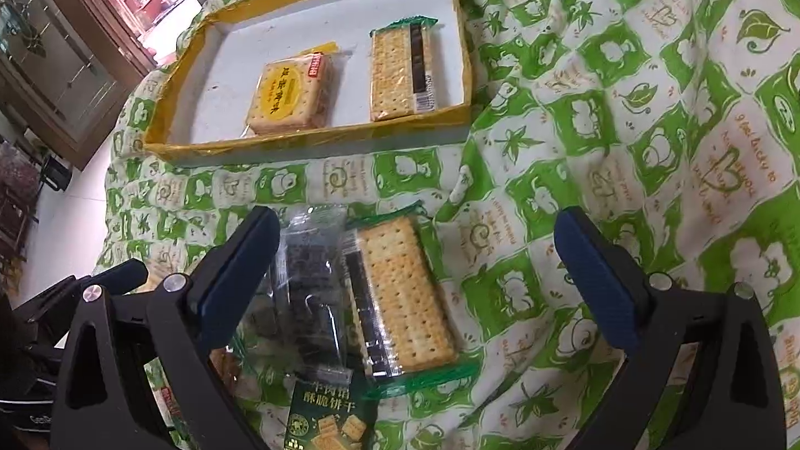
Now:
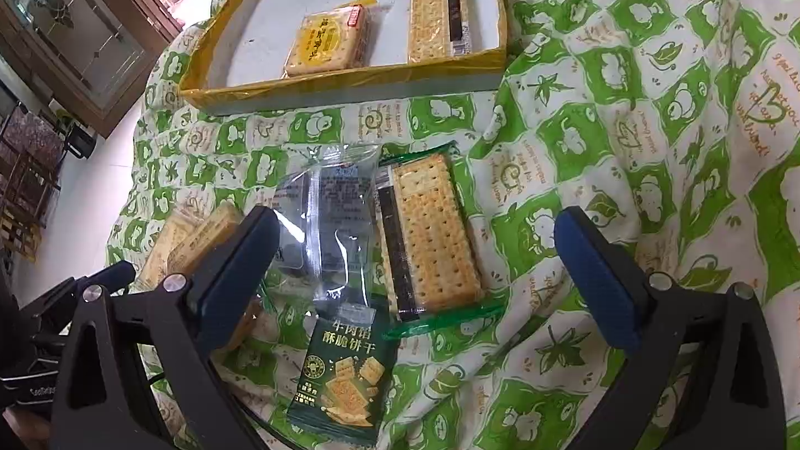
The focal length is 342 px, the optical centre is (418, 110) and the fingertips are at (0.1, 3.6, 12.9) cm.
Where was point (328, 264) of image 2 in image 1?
[302, 330]
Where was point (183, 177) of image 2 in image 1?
[155, 231]
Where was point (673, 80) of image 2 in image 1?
[648, 124]
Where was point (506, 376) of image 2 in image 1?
[484, 432]
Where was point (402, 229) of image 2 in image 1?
[372, 295]
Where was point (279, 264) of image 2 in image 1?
[254, 329]
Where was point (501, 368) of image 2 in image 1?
[478, 424]
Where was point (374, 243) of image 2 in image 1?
[345, 307]
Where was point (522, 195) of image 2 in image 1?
[492, 256]
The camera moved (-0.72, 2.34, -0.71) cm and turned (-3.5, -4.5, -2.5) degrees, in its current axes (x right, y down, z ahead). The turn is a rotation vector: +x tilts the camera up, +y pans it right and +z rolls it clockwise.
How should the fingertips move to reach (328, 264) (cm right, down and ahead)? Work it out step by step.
Match in image 1: (302, 330)
Lens distortion: too large to triangulate
Estimated depth: about 16.8 cm
Right of the camera: about -4.9 cm
Down from the camera: about 8.4 cm
From the fingertips = (right, down, depth) - fingertips = (-4.9, 8.4, 16.8) - (0.1, 3.6, 12.9) = (-5.0, 4.8, 3.9) cm
Between the fingers? no
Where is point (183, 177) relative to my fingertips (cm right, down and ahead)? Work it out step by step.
Match in image 1: (155, 231)
Lens distortion: too large to triangulate
Estimated depth: about 26.8 cm
Right of the camera: about -22.6 cm
Down from the camera: about 6.5 cm
From the fingertips = (right, down, depth) - fingertips = (-22.6, 6.5, 26.8) - (0.1, 3.6, 12.9) = (-22.7, 2.9, 13.9) cm
Between the fingers? no
